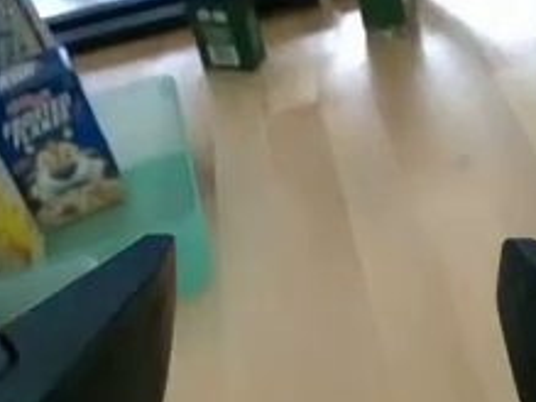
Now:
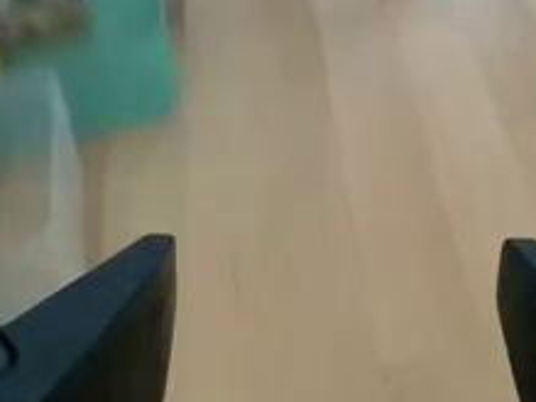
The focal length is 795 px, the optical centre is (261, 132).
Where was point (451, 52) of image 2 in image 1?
[471, 212]
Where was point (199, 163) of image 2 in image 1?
[237, 336]
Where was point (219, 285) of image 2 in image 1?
out of view
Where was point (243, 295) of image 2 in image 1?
out of view
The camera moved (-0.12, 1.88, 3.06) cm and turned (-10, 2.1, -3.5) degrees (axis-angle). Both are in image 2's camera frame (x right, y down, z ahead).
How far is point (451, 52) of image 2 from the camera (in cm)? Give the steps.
In image 1: (471, 212)
Lens distortion: small
Corrected for the turn = (471, 212) rotated by (10, -2.1, 3.5) degrees = (438, 84)
Shift in y = 84 - 52 = 32 px
Pixels from centre = 84 - 132 = -48 px
Depth = (focal length * move down - pixels from centre * move ahead) / shift = (795 * 1.88 - (-48) * 3.06) / 32 = (1494.6 - (-146.88)) / 32 = 1641.48 / 32 = 51.3 cm
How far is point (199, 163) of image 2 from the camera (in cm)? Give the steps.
In image 1: (237, 336)
Lens distortion: small
Corrected for the turn = (237, 336) rotated by (10, -2.1, 3.5) degrees = (201, 191)
Shift in y = 191 - 163 = 28 px
Pixels from centre = 191 - 132 = 59 px
Depth = (focal length * move down - pixels from centre * move ahead) / shift = (795 * 1.88 - 59 * 3.06) / 28 = (1494.6 - 180.54) / 28 = 1314.06 / 28 = 46.9 cm
